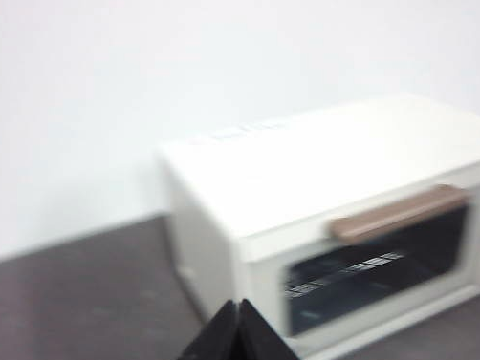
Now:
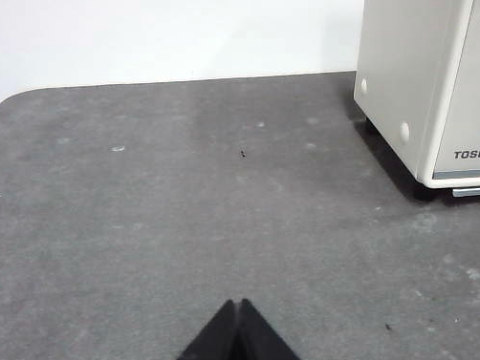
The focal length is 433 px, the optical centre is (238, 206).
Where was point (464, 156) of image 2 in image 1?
hidden
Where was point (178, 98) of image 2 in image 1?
[1, 288]
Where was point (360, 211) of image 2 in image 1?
out of view
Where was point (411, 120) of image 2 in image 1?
hidden
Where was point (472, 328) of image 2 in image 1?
out of view
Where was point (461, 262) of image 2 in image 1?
out of view
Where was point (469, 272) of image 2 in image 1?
out of view
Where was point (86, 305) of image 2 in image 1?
out of view
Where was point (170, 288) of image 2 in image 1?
out of view
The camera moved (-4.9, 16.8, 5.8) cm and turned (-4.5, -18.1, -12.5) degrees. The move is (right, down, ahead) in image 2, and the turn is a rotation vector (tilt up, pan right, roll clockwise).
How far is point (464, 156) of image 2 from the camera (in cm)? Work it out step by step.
In image 1: hidden, so can't triangulate
Depth ≈ 33.8 cm
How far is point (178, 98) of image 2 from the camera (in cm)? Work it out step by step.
In image 1: (1, 288)
Lens distortion: small
Corrected for the turn = (1, 288) rotated by (4.5, 18.1, 12.5) degrees = (150, 213)
Shift in y = 213 − 98 = 115 px
Pixels from centre = 213 − 206 = 7 px
Depth = (focal length × move down − pixels from centre × move ahead) ÷ shift = (433 × 16.8 − 7 × 5.8) ÷ 115 = (7274.4 − 40.6) ÷ 115 = 7233.8 ÷ 115 = 62.9 cm
